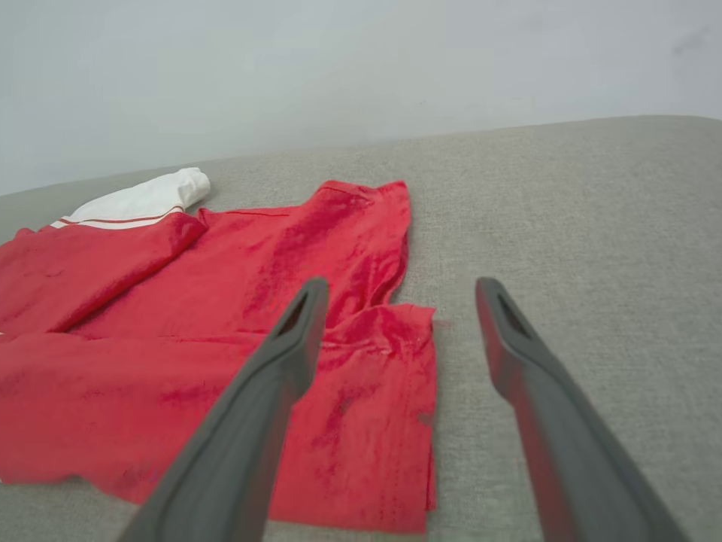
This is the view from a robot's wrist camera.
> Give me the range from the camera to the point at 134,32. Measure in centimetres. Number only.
54.8
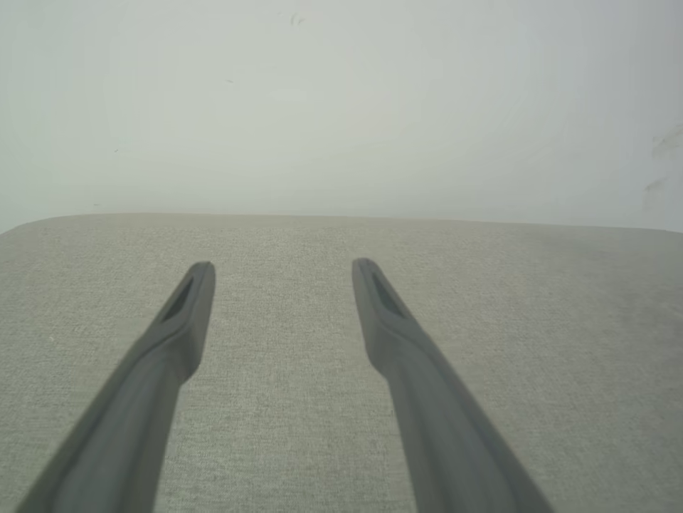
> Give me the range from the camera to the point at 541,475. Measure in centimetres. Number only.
22.1
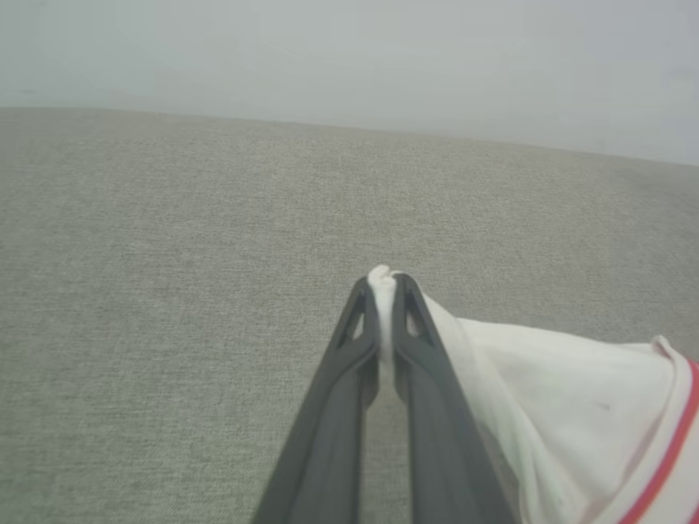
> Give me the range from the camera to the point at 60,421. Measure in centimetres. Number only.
17.4
